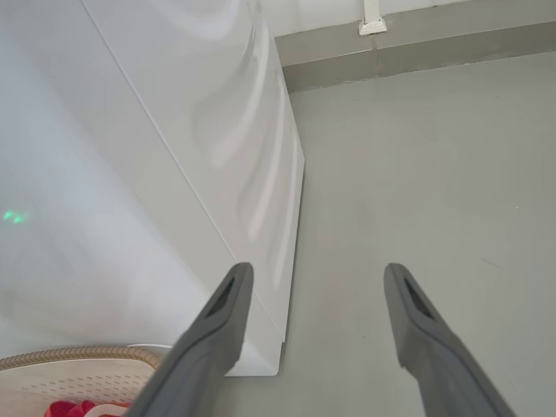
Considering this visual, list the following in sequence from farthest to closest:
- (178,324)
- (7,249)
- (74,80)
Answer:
(178,324)
(7,249)
(74,80)

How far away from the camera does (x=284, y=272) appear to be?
1.410 ft

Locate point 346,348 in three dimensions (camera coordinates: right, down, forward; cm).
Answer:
(8.4, 16.9, 39.1)

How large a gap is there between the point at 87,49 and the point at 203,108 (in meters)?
0.10

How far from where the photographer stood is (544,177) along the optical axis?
454mm

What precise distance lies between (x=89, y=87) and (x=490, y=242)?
46.3cm

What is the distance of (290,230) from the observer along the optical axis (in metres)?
0.47

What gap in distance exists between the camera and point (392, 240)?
467mm

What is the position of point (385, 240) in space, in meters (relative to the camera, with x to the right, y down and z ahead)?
(0.158, 0.046, 0.471)

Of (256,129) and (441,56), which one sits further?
(441,56)

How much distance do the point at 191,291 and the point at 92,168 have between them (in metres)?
0.11

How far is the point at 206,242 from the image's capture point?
0.25 m

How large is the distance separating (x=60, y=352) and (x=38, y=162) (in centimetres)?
26.0

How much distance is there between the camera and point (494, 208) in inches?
17.61

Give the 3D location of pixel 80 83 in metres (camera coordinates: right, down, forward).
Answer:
(-0.085, -0.054, 0.152)

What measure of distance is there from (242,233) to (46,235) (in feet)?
0.48

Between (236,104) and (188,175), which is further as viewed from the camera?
(236,104)

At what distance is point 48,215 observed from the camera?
0.638 feet

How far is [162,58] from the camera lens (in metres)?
0.21

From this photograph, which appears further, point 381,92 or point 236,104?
point 381,92

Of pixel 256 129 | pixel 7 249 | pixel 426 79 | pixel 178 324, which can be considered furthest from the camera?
pixel 426 79

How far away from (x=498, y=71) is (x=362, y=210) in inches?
17.20

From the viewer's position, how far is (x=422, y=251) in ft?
1.45
